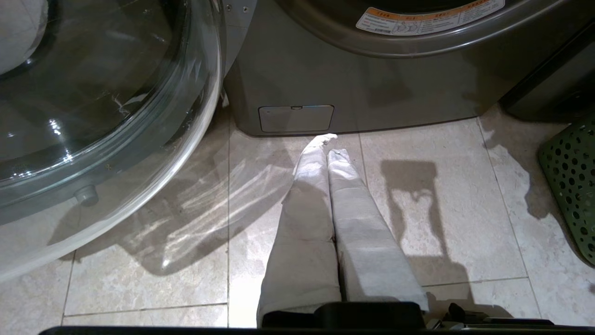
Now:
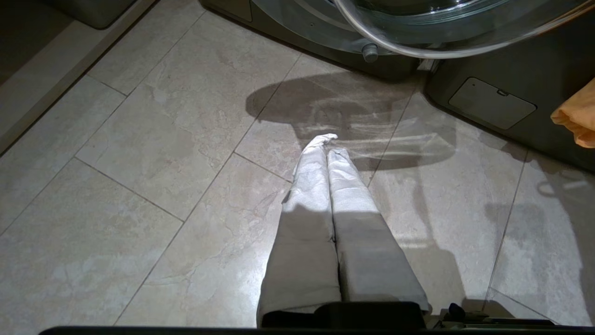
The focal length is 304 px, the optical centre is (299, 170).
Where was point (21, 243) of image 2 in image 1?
out of view
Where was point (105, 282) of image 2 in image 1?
out of view
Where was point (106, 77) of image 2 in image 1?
out of view
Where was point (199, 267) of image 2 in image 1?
out of view
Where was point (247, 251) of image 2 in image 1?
out of view
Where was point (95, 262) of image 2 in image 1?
out of view
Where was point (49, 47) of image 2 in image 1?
out of view
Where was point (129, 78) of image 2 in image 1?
out of view
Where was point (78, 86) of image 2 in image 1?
out of view
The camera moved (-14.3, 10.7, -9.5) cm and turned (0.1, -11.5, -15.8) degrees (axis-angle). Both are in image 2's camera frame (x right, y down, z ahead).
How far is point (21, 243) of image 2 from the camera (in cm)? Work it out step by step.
Match in image 1: out of view, so can't triangulate
Estimated depth ≈ 67.8 cm
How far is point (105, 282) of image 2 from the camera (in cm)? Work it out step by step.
Match in image 1: out of view, so can't triangulate
Estimated depth ≈ 65.2 cm
